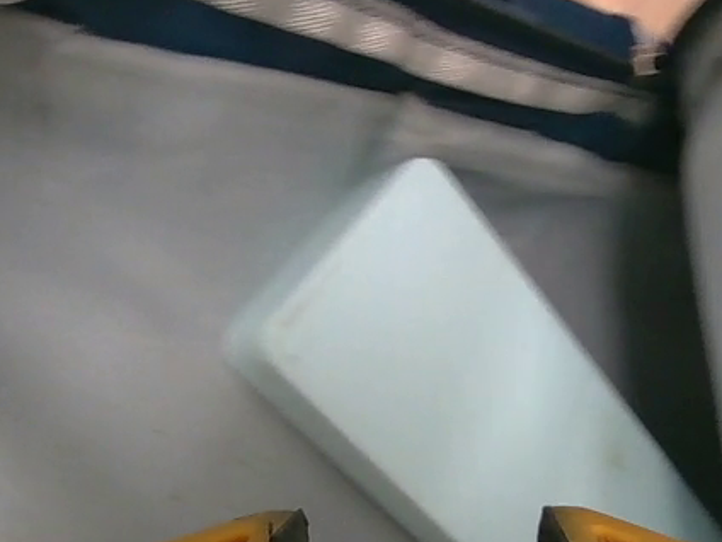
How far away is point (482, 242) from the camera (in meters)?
0.18

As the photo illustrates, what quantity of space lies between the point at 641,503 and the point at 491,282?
87 millimetres

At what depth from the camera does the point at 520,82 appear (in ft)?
0.54

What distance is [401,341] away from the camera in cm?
16.0

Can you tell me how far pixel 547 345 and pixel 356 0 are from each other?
105mm

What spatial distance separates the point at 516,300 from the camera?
0.592 feet

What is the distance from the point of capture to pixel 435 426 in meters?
0.16

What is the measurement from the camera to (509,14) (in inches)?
5.78

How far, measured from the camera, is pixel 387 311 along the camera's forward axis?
6.27 inches

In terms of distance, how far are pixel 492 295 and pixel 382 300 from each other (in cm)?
3.5

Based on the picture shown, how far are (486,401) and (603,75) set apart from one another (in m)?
0.09

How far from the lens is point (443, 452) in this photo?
162mm

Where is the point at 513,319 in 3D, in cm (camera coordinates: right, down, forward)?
(4.2, 1.3, 17.9)

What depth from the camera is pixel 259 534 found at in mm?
81

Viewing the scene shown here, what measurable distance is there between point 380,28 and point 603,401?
0.410ft

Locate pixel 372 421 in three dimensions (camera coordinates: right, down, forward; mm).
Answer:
(3, 35, 154)

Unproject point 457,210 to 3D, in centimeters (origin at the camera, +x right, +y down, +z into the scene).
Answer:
(2.5, -1.6, 17.3)

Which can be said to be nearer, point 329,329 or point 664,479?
point 329,329

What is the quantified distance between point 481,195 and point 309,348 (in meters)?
0.09
